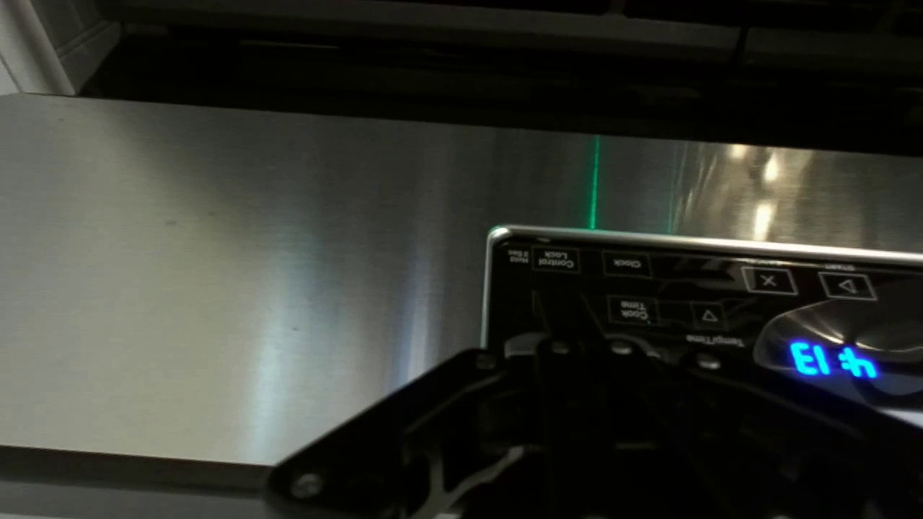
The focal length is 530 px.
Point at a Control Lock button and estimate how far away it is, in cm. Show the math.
Pixel: (555, 260)
Edge pixels: (532, 258), (579, 261)
Size in pixels = √((579 − 532)² + (261 − 258)²) = 47 px
Real size ≈ 1.8 cm
Distance from the camera = focal length × real size / size in pixels = 530 × 1.8 / 47 = 20.3 cm
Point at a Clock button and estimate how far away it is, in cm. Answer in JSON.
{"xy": [626, 265], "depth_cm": 20.5}
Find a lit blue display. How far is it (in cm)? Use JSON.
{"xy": [832, 358], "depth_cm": 18.6}
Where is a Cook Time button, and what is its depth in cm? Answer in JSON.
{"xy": [633, 310], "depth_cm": 19.3}
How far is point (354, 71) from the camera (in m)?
0.317
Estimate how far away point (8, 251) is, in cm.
19.9
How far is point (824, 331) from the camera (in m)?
0.192
